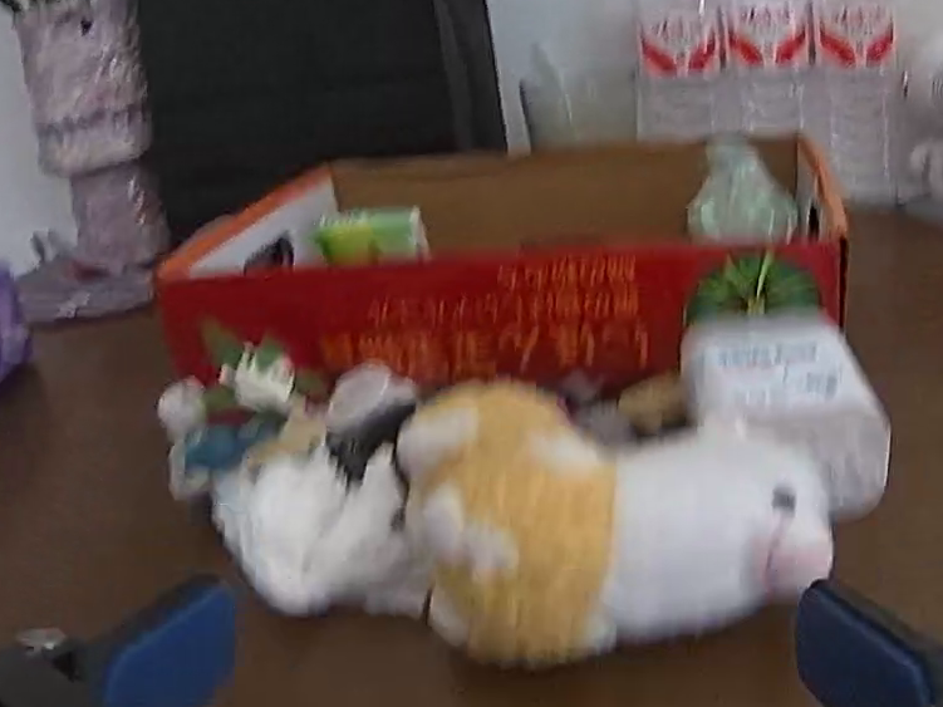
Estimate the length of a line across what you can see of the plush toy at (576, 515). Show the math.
True size ≈ 11.6 cm
Edge pixels: (411, 536), (823, 485)
Apparent size = √((823 - 411)² + (536 - 485)²) = 415 px
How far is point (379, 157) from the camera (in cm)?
64.3
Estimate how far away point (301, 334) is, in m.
0.44
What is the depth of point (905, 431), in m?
0.36
